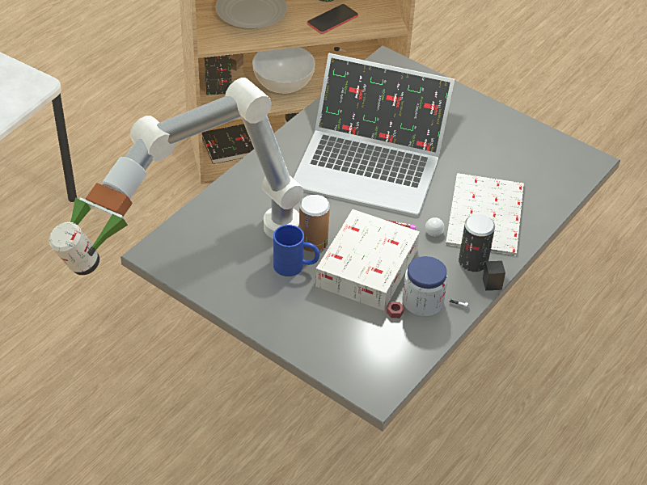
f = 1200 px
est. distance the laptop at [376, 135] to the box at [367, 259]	0.44m
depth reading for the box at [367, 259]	2.59m
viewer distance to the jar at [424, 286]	2.50m
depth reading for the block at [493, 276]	2.59m
